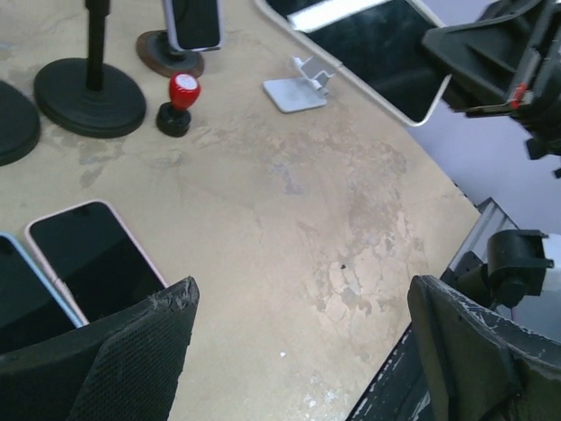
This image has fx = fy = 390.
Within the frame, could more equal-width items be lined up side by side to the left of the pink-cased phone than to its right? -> no
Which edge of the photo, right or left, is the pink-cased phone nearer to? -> left
